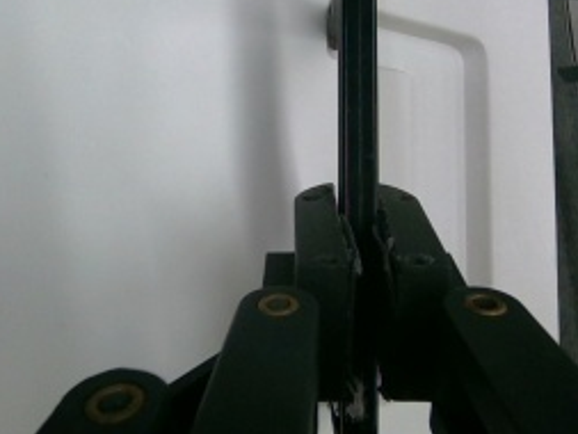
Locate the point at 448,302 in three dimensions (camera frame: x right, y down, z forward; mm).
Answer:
(24, 13, 72)

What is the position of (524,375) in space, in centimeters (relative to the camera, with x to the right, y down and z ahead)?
(2.8, 1.9, 5.7)

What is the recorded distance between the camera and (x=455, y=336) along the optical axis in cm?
6.8

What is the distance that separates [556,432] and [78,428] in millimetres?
50

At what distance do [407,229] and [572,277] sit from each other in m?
1.44

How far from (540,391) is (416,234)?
0.04 m

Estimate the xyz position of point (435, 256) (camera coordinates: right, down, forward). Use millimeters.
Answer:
(24, 6, 79)

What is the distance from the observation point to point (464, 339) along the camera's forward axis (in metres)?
0.06

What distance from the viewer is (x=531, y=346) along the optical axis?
2.45 inches

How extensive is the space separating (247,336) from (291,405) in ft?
0.04

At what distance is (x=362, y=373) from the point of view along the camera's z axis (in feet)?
0.29

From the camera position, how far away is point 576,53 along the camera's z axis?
1.36 metres

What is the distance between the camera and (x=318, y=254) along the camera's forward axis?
0.265ft

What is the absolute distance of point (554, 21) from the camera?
1.34 m

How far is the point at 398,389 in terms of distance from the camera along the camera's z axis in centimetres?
8.1

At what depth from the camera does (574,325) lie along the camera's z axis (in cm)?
130.3
